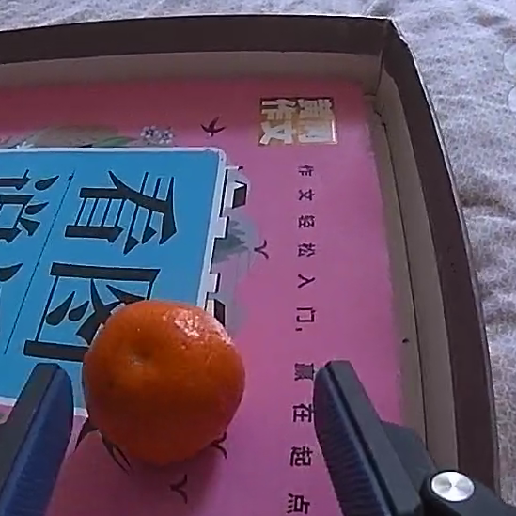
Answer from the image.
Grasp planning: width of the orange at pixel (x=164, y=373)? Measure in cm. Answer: About 3.8 cm
